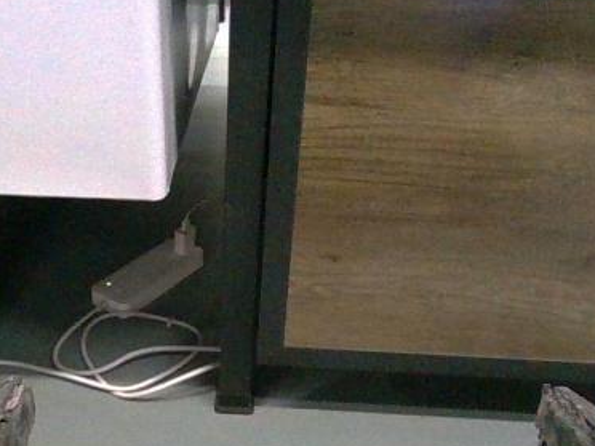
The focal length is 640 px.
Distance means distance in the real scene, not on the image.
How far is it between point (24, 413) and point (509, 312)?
70.5 centimetres

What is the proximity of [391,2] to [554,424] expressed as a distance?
1.763 ft

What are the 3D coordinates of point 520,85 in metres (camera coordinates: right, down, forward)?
(0.202, -0.125, 0.618)

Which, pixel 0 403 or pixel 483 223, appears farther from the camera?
pixel 483 223

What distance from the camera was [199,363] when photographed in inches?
34.00

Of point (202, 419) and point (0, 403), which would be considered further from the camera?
point (202, 419)

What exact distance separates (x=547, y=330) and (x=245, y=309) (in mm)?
344

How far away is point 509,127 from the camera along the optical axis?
0.635m

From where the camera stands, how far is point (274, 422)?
2.641ft

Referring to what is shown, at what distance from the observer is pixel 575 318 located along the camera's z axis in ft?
2.435

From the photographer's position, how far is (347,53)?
1.967ft

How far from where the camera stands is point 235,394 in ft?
2.648

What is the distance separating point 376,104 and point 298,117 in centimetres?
7.4

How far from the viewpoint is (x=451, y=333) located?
75.0cm

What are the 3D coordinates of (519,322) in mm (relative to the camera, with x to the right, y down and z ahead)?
(248, 113, 742)

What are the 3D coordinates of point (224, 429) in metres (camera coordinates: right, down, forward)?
(-0.093, 0.264, 0.796)

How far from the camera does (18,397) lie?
0.288 ft

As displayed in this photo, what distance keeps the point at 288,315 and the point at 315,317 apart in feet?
0.103

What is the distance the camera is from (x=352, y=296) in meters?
0.725

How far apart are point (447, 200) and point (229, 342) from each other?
30.6 cm
